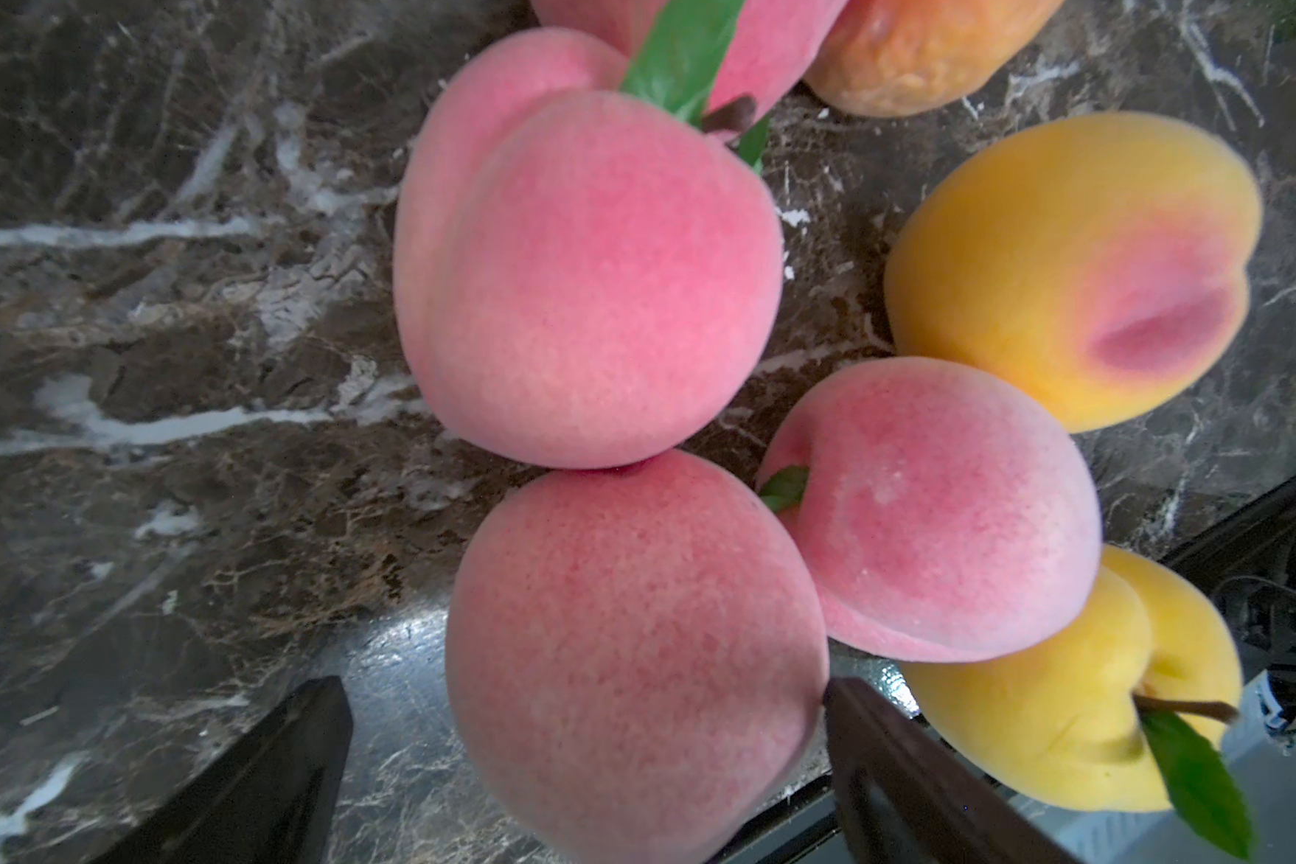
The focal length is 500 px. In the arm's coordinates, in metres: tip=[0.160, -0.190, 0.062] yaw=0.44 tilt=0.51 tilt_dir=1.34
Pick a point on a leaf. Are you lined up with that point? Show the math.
Leaf: at (674, 66)
Where the gripper would land: (584, 700)
Error right in the picture ≈ 0.010 m
Error up in the picture ≈ 0.104 m
Picture right, in the arm's axes = (cos(yaw), sin(yaw)) = (cos(0.44), sin(0.44)) = (0.905, 0.426)
Picture up, in the arm's axes = (-sin(yaw), cos(yaw)) = (-0.426, 0.905)
Move = error right × picture right + error up × picture up = 0.010 × (0.905, 0.426) + 0.104 × (-0.426, 0.905) = (-0.035, 0.098) m
Goal = tip + move = (0.160, -0.190) + (-0.035, 0.098) = (0.125, -0.092) m
Length of the move = √((-0.035)² + 0.098²) = 0.104 m
Lined up (within 0.02 m)? 0.104 ≥ 0.02, so no
